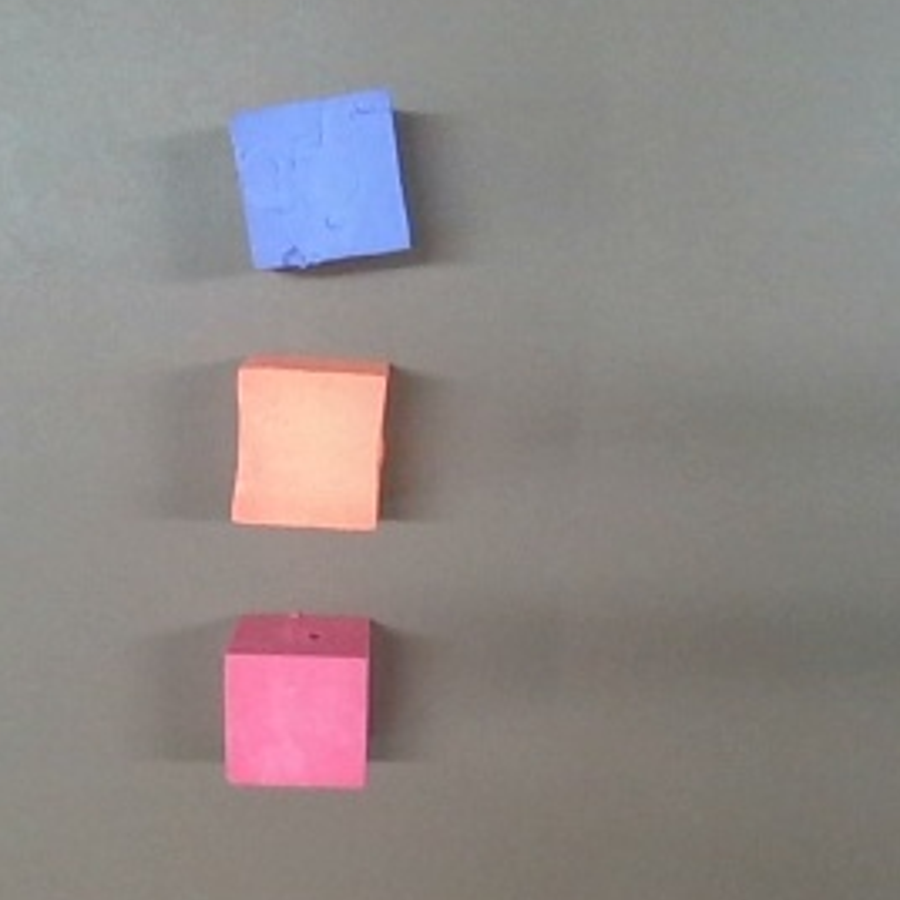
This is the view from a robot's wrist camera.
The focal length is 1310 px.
> Quick check: the purple-blue block at (320, 156) wider than 9 cm?
nope
> Quick check: the orange block at (313, 408) wider than 3.5 cm?
yep
> From the orange block at (313, 408), how far is the purple-blue block at (320, 156)? Use a full sentence.
Taking depth into account, the orange block at (313, 408) and the purple-blue block at (320, 156) are 9.5 cm apart.
> How far does the camera sit from the orange block at (313, 408)? Use a full sentence.
The orange block at (313, 408) is at a depth of 51.9 cm.
